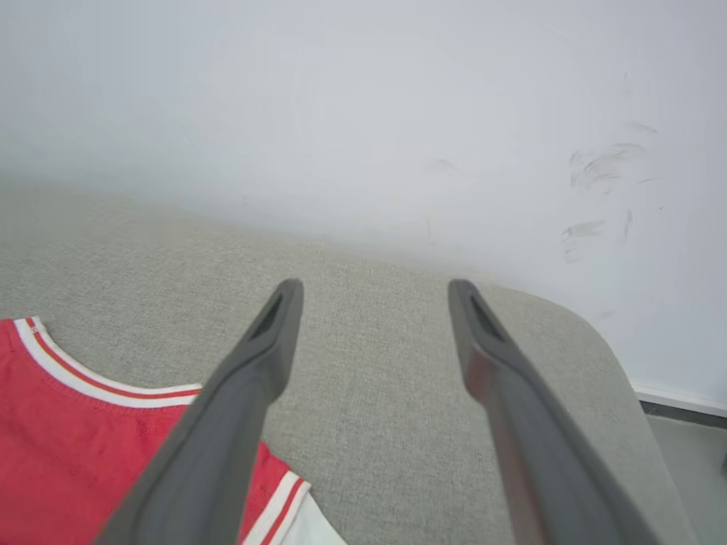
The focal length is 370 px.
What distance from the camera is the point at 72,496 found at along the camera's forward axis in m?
0.194

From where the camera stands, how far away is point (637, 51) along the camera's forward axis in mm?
367

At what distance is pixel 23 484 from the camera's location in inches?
7.60

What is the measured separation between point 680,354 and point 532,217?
40.5 centimetres

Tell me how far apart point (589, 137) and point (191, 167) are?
53.5cm

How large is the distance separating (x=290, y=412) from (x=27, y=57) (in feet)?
1.975

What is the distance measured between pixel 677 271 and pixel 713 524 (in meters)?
0.456

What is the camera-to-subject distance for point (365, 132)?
18.53 inches

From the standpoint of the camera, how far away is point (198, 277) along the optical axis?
340mm

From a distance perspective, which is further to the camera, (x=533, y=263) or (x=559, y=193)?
(x=533, y=263)

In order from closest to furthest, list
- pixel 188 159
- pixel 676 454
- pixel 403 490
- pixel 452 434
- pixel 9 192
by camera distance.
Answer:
1. pixel 403 490
2. pixel 452 434
3. pixel 9 192
4. pixel 188 159
5. pixel 676 454

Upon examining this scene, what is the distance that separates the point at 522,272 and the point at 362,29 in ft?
1.304

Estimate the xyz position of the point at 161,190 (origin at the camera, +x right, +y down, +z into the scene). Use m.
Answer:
(-0.315, -0.129, 0.580)

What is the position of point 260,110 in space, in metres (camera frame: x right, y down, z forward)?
(-0.133, -0.209, 0.477)

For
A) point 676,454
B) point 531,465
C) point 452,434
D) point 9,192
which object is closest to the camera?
point 531,465

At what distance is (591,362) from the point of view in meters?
0.354

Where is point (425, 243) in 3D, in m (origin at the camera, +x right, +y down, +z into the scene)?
(0.094, -0.045, 0.558)

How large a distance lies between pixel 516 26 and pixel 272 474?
1.509 feet

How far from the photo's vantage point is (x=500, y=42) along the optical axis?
15.14 inches

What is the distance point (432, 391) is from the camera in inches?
11.39

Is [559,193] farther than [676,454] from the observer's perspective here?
No

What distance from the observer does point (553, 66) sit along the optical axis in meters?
0.390

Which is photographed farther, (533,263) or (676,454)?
(676,454)
